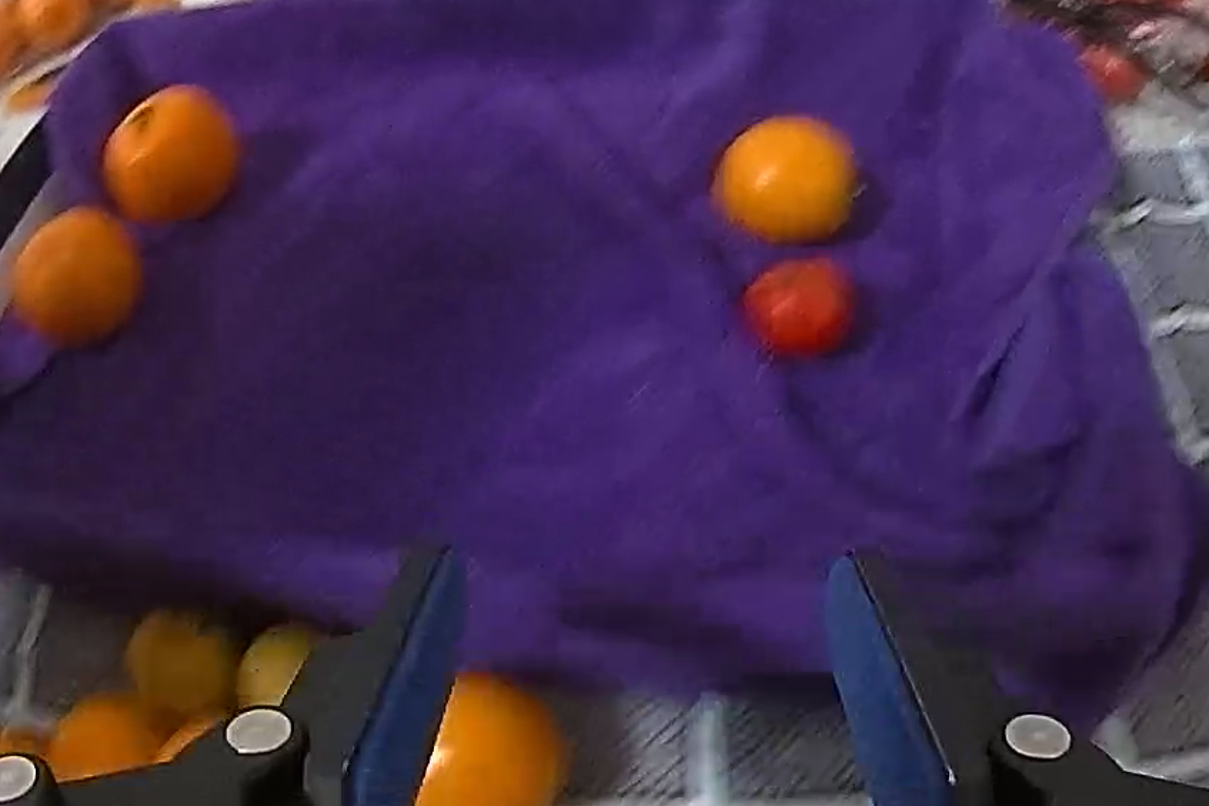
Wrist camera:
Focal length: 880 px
If the small red fruit at pixel (805, 301) should be pushed away from the smooth orange fruit at pixel (74, 281), do the fingers go on its right or left side in the camera image?
A. right
B. left
-> B.
Going to the smooth orange fruit at pixel (74, 281) after the small red fruit at pixel (805, 301), would the gripper head left or right?
A. right
B. left
-> B.
